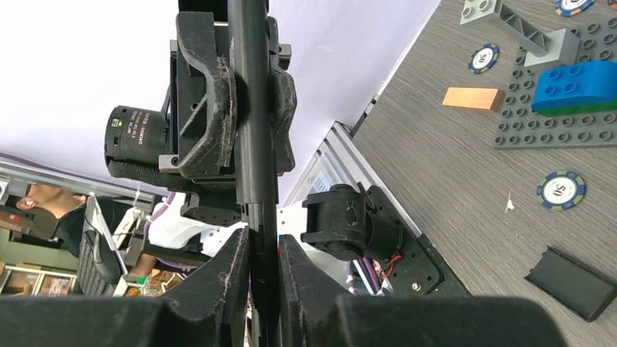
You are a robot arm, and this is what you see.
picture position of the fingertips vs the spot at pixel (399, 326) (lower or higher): Higher
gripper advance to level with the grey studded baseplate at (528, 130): 21.5 cm
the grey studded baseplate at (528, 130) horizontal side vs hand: Right
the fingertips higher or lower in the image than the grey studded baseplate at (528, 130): Lower
